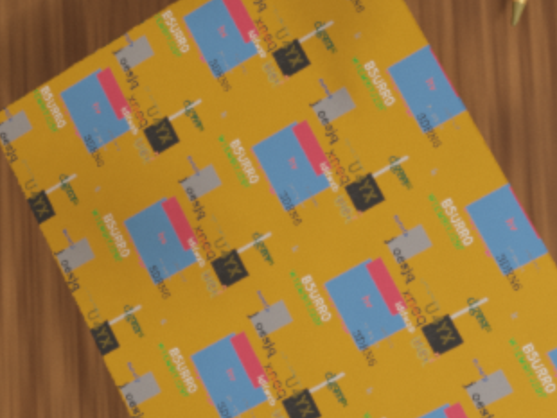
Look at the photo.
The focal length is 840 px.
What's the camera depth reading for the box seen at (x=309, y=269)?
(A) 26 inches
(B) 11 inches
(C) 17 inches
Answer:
(B)
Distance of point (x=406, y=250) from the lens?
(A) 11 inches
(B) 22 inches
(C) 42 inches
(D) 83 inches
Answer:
(A)
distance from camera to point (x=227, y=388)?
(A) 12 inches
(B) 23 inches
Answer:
(A)
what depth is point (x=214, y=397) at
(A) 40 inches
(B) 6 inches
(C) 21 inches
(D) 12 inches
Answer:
(D)
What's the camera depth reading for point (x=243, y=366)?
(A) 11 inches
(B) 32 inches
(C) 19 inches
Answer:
(A)
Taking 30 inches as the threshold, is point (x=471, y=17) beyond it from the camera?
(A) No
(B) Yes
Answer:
(A)
